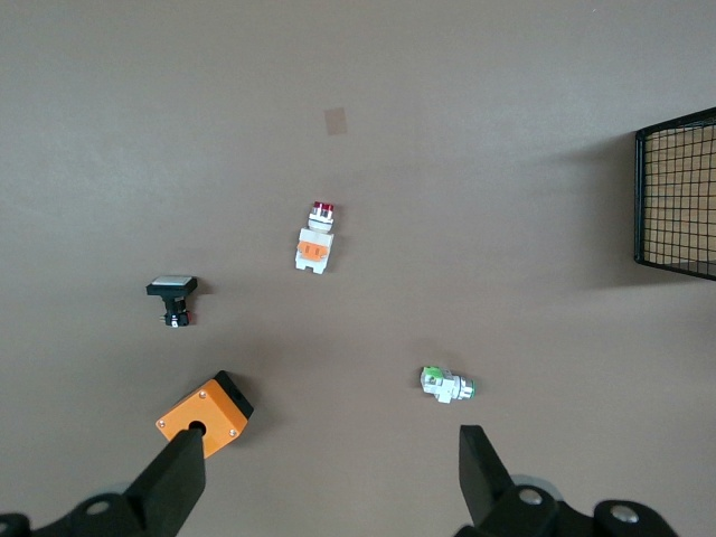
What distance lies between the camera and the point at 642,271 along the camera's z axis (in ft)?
1.719

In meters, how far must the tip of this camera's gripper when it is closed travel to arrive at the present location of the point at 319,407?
0.425

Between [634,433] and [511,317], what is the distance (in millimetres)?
231

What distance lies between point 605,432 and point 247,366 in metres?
0.476

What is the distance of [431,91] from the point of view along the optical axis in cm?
49.6

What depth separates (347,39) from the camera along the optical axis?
1.604ft

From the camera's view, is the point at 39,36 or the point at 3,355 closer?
the point at 39,36

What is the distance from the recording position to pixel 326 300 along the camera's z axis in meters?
0.544

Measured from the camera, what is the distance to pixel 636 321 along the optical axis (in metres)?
0.535

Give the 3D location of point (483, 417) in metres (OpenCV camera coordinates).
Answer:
(0.160, 0.189, 0.565)

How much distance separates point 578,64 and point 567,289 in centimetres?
26.0

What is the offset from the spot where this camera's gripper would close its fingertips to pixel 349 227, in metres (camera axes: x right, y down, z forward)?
(-0.004, -0.118, 0.363)

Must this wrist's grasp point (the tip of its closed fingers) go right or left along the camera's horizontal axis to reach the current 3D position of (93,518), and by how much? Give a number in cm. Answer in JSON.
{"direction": "left", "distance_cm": 5.1}

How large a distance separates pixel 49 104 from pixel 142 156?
123mm

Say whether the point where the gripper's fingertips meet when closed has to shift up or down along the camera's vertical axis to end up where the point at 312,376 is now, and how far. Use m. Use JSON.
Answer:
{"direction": "down", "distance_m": 0.072}

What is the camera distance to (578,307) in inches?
21.05

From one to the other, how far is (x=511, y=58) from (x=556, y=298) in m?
0.286

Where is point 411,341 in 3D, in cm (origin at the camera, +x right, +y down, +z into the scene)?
(6.3, 8.7, 55.0)

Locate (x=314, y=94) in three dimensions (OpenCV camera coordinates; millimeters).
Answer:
(-54, -207, 501)

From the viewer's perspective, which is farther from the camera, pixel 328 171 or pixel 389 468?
pixel 389 468

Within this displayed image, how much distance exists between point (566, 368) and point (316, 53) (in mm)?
490

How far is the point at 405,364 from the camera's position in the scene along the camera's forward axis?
0.556m

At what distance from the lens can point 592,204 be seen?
1.680 feet

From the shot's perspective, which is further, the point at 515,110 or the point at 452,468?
the point at 452,468

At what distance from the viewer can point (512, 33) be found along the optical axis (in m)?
0.482
